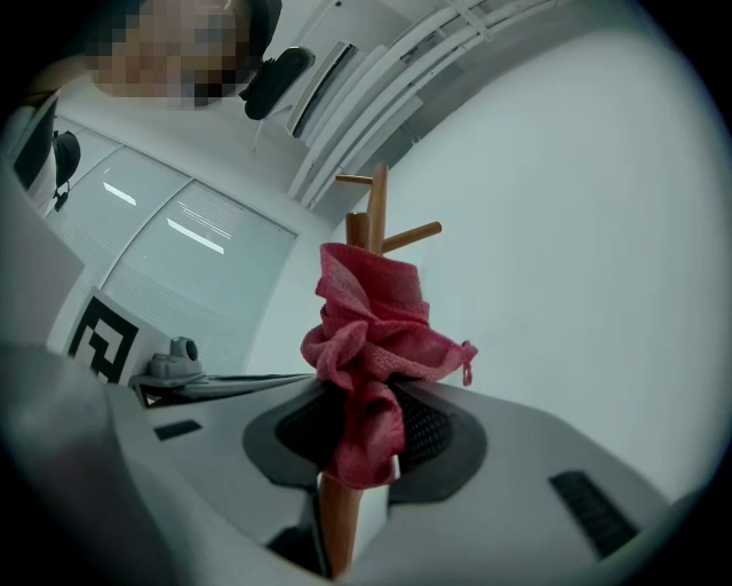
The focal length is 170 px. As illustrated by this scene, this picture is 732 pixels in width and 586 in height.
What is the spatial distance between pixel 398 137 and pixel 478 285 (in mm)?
1513

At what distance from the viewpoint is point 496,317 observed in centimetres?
26.4

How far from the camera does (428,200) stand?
0.58 m

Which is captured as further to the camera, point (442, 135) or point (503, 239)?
point (442, 135)

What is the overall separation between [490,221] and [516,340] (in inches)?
10.90

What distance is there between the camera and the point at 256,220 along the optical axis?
1188mm

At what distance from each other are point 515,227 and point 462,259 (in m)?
0.14

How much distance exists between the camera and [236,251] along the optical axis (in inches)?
40.99

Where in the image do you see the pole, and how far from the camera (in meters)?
(376, 207), 0.242 meters

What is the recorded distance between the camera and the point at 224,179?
41.61 inches

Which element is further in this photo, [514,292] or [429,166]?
[429,166]

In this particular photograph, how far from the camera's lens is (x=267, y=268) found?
114.1cm

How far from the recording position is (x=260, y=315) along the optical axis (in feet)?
3.29

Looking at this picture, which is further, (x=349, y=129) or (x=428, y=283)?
(x=349, y=129)

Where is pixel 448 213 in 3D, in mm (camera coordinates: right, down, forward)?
(247, -229, 467)

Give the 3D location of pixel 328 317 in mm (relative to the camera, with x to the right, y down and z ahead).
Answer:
(-23, 17, 104)

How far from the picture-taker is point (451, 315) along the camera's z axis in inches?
13.45

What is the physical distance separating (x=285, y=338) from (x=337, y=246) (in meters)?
1.08

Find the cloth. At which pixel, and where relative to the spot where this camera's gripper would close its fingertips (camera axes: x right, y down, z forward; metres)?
[372, 333], offset (0.010, -0.028, -0.009)
